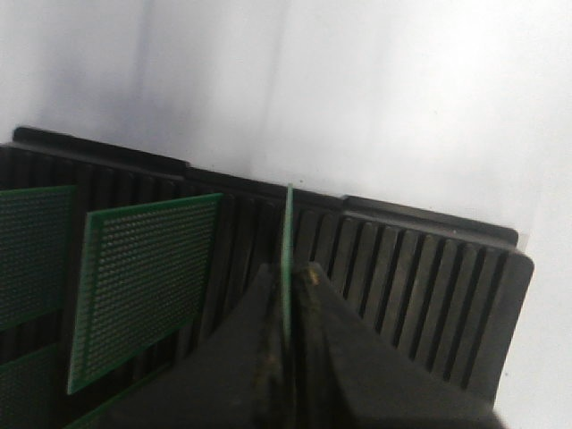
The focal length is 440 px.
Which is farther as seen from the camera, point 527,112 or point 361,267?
point 527,112

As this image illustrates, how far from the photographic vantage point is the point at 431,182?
238mm

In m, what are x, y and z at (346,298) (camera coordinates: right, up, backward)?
(0.028, -0.047, -0.204)

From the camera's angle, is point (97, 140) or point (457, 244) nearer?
point (457, 244)

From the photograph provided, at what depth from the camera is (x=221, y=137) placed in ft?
0.784

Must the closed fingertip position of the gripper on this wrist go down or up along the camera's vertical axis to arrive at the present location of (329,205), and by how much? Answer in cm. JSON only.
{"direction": "up", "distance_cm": 2.9}

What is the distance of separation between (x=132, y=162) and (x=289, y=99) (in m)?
0.087

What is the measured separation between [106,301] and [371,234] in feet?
0.371

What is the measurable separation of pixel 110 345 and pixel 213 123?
0.127m

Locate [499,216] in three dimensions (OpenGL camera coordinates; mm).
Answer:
(114, -11, -239)

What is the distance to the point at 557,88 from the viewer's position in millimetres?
235

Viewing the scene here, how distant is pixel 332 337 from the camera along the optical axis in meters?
0.077

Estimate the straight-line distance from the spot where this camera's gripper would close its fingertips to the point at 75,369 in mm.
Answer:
71

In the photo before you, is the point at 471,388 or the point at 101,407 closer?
the point at 101,407

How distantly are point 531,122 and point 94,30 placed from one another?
0.778 feet

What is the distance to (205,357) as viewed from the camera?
0.071 metres

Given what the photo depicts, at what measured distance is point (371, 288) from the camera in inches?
7.98

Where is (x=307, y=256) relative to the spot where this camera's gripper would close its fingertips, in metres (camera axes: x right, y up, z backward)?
(0.010, 0.005, -0.085)

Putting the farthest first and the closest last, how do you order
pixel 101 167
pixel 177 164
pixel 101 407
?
1. pixel 177 164
2. pixel 101 167
3. pixel 101 407

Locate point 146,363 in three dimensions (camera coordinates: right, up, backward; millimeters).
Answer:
(-65, -78, -207)

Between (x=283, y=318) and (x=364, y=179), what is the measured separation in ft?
0.504

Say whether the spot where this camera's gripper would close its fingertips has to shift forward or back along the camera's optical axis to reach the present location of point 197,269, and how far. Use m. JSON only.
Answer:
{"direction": "forward", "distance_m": 0.079}

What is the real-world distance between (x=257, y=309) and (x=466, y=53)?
0.668 ft

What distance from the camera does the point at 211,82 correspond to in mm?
238

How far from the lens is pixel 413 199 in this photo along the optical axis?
23.9cm

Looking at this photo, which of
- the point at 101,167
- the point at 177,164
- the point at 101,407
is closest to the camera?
the point at 101,407

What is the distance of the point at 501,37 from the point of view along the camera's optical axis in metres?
0.234
